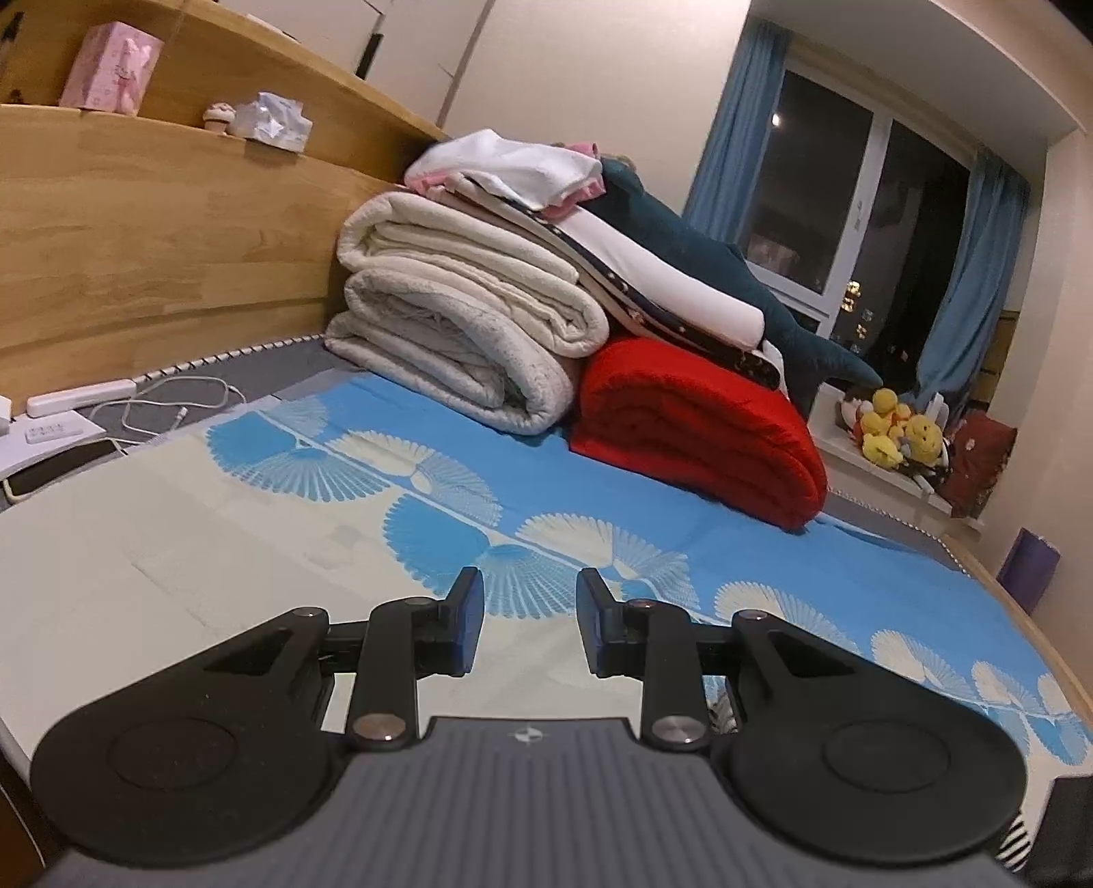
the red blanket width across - 25 centimeters.
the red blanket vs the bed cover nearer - The bed cover.
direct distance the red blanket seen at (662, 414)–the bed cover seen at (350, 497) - 60 centimeters.
